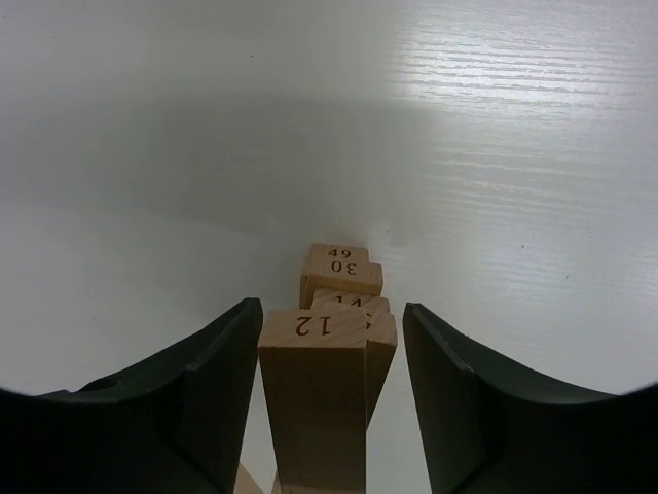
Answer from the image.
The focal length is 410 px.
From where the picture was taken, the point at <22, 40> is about 14.5 cm away.
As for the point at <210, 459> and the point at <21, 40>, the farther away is the point at <21, 40>.
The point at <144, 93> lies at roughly 15.1 cm from the camera.
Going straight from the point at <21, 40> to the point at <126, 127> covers 4.4 cm.
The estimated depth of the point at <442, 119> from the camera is 15.0 cm.
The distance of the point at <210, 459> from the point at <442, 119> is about 13.2 cm.
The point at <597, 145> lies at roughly 15.1 cm from the camera.
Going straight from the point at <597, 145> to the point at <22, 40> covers 21.6 cm.
